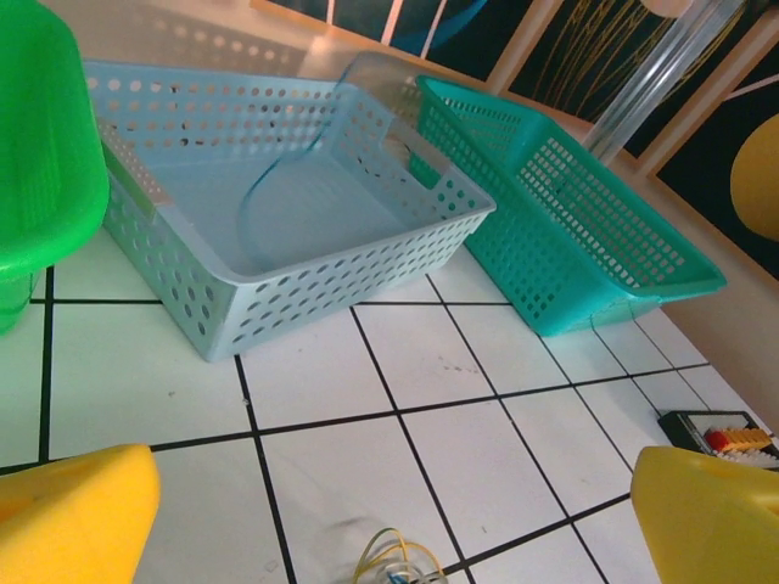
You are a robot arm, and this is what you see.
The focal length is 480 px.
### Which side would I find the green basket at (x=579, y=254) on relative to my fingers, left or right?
right

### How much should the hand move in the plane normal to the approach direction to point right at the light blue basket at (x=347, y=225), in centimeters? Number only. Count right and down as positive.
(-4.1, 7.1)

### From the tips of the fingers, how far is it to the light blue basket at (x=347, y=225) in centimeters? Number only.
37.6

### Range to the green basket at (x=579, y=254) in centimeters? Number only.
39.6

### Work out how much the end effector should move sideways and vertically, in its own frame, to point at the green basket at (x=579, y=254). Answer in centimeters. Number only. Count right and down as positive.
(15.6, 7.4)

